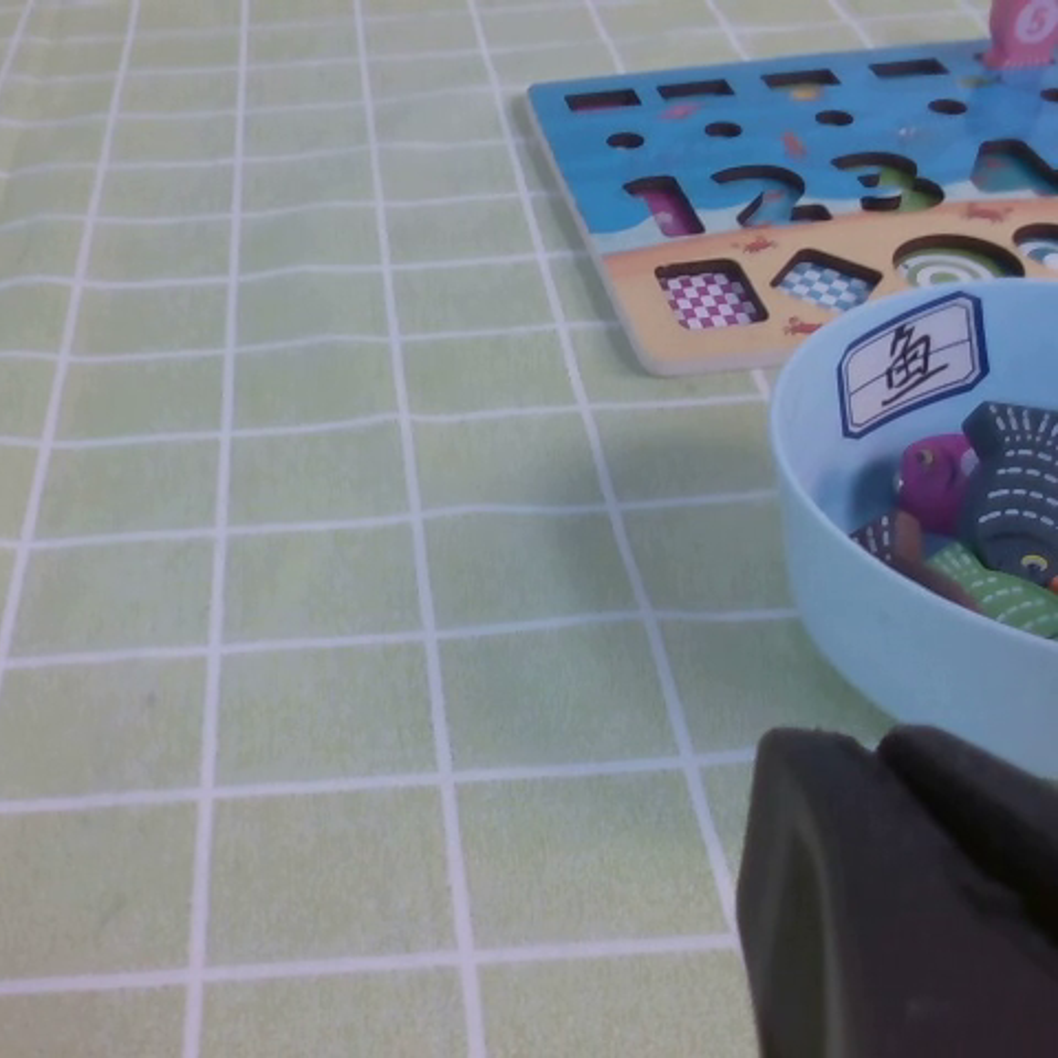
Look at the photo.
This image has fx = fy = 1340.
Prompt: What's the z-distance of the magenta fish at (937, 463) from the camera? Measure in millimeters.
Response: Around 304 millimeters.

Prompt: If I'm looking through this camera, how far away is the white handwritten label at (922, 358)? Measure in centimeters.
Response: Around 30.6 centimeters.

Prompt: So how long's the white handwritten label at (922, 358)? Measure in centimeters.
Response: Roughly 3.6 centimeters at its longest.

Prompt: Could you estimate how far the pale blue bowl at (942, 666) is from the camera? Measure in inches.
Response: That's 9.4 inches.

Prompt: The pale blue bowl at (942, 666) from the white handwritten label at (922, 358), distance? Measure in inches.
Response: Around 3.8 inches, point to point.

